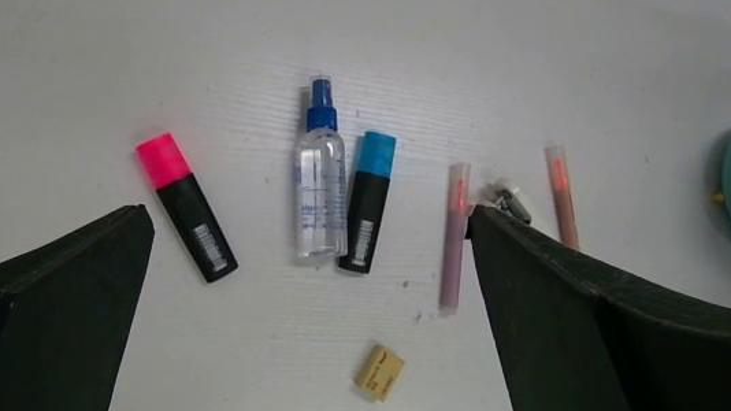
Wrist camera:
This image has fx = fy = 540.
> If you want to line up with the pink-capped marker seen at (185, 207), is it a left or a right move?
left
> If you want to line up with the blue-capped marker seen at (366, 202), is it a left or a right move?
right
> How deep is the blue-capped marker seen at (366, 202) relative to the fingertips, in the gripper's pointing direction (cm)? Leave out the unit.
14.3
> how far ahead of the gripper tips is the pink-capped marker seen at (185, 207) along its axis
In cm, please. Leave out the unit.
11.9
